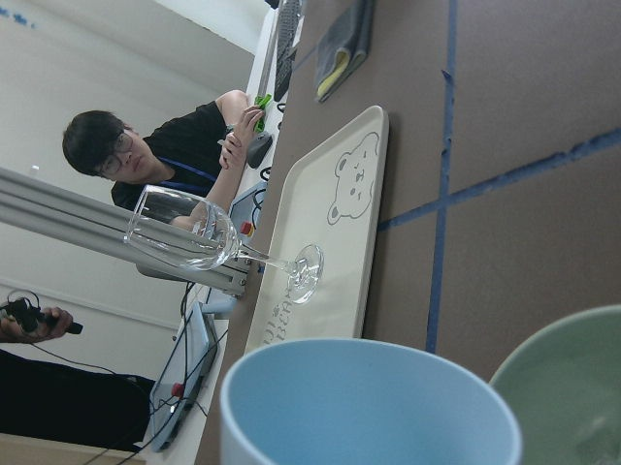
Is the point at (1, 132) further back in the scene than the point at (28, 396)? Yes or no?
yes
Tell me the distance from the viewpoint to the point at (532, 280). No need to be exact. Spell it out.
two hundred seventy-two millimetres
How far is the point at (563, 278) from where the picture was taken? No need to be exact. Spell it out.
two hundred fifty-six millimetres
